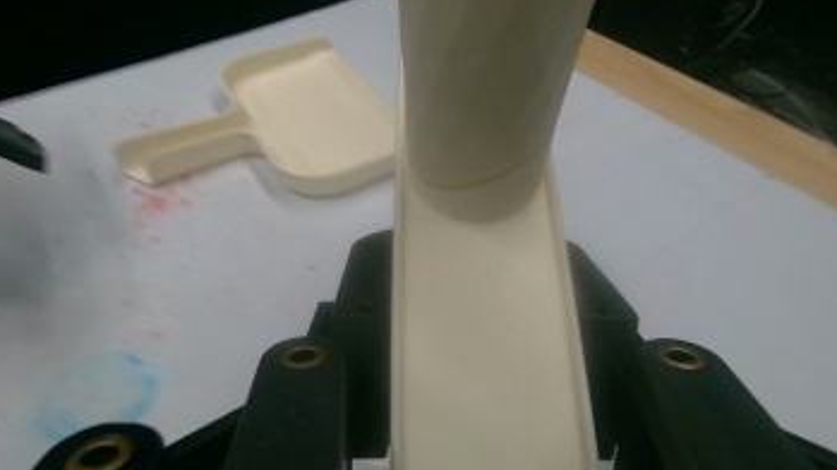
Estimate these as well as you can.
> Does the handle at pixel (178, 152) fall inside the right half of the frame?
no
> Would a gripper starting at the right edge of the image have less or more risk of hitting the handle at pixel (178, 152) than one at the left edge?
less
